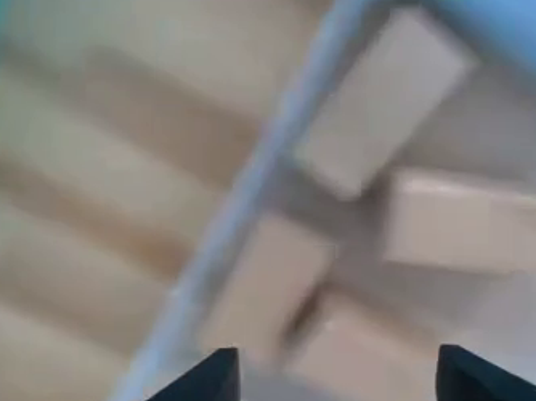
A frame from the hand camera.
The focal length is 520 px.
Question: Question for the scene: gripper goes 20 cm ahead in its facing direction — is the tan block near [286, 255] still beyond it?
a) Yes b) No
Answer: b)

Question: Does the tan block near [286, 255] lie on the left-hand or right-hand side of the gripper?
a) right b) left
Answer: b)

